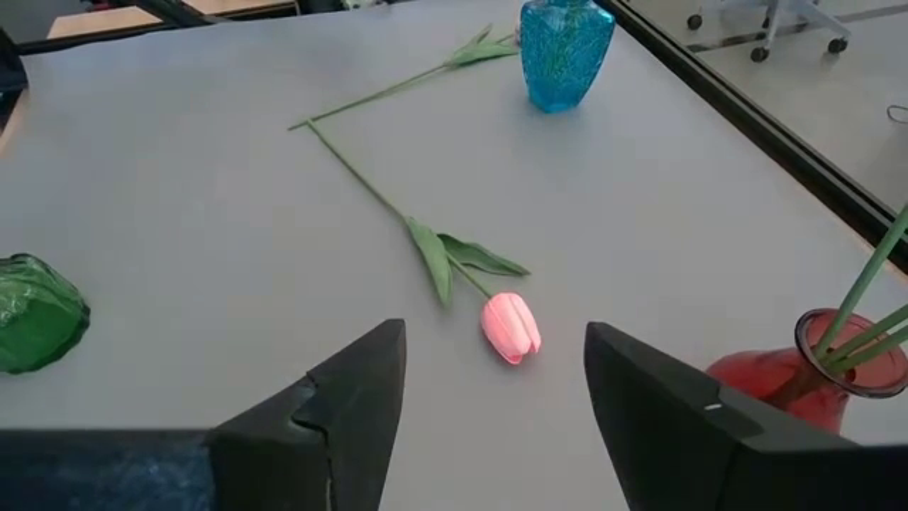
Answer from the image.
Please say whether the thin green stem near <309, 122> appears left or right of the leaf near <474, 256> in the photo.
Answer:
Left
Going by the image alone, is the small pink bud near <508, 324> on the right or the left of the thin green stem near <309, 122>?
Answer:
Right
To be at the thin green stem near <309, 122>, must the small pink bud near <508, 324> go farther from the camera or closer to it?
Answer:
Farther
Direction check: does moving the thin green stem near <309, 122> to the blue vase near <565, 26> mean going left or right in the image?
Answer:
Right
